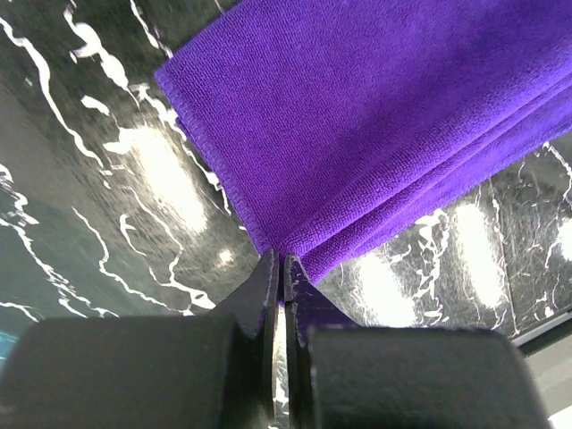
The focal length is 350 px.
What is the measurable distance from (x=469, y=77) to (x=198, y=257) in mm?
178

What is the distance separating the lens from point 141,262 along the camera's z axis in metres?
0.210

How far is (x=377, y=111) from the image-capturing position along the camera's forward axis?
175 millimetres

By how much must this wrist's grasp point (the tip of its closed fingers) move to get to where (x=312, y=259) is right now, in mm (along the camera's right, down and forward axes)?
(13, 0, 12)

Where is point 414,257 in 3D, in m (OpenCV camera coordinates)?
(0.092, 0.029, 0.253)

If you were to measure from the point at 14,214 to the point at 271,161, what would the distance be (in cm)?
14.0

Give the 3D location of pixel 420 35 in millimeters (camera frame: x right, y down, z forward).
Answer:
(66, -91, 172)

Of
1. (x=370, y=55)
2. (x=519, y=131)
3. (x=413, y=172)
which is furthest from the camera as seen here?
(x=519, y=131)

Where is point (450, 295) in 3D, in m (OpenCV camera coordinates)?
(0.130, 0.062, 0.278)

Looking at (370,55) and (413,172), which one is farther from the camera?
(370,55)

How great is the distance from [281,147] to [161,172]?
6.8cm

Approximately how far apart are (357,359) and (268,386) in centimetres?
3.9

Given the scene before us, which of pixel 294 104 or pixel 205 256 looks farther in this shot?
pixel 205 256

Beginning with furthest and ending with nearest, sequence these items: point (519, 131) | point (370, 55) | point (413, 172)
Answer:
point (519, 131), point (370, 55), point (413, 172)

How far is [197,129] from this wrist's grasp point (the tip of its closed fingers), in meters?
0.080

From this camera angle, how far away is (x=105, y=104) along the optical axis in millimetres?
170

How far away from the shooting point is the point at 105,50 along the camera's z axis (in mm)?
160

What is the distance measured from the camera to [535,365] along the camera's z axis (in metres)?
0.344

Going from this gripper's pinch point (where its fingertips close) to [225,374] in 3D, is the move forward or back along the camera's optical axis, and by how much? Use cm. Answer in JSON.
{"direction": "back", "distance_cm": 11.2}

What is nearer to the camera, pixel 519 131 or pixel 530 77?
pixel 530 77

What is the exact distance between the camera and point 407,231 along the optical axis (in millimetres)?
240

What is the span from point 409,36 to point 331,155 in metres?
0.071

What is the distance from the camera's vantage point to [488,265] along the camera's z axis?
0.272 meters

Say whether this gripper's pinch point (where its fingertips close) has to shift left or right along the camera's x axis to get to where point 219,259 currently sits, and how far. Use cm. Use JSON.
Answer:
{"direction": "left", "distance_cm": 4.1}

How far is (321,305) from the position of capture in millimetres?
89

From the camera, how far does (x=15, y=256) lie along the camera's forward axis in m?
0.192

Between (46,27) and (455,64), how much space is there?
0.192m
